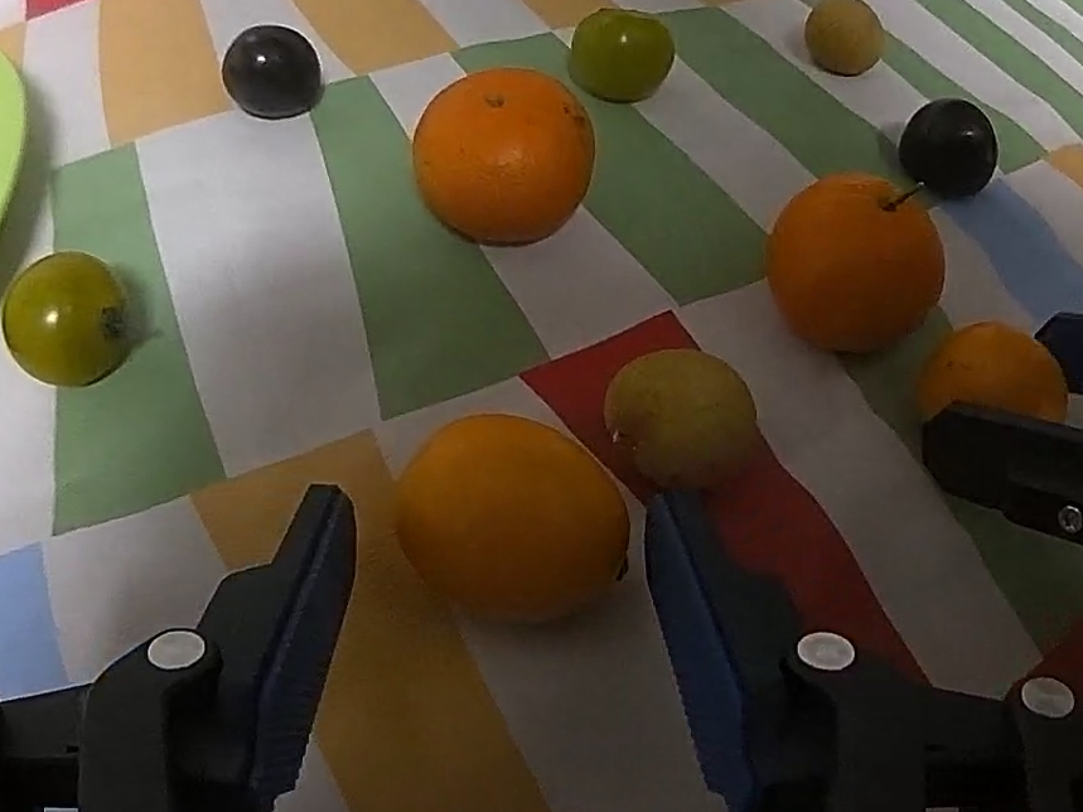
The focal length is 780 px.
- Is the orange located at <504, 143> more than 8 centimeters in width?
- no
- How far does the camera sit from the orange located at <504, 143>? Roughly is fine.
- 16 centimeters
